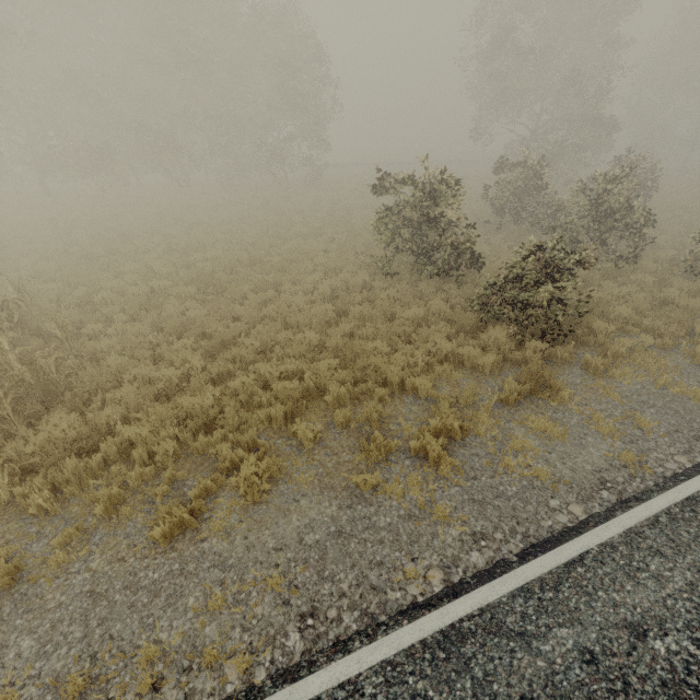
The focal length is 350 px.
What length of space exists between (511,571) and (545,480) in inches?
69.1

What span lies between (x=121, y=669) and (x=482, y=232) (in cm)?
1832

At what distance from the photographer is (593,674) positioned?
333 centimetres

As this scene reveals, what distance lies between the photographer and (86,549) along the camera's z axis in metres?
4.52

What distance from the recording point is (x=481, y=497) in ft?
17.0

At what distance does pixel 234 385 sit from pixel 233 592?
3853 mm

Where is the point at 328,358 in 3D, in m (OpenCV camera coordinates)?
(-0.51, 0.19, 8.29)

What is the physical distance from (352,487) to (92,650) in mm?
3383

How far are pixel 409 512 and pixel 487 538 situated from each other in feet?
3.43

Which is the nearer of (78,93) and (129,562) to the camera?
(129,562)

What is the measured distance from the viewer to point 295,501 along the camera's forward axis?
5.14 metres

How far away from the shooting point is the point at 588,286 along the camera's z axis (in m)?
11.7

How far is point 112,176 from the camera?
79.9 ft

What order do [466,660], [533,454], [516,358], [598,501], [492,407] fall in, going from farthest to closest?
[516,358]
[492,407]
[533,454]
[598,501]
[466,660]

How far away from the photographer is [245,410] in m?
7.08

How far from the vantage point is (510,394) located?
6.79 metres

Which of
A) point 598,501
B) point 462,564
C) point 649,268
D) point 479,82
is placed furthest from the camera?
point 479,82

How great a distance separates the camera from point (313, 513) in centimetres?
497

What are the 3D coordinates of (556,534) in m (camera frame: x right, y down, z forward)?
(2.73, 2.44, 4.64)

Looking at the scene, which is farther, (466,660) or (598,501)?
(598,501)

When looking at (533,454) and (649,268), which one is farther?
(649,268)
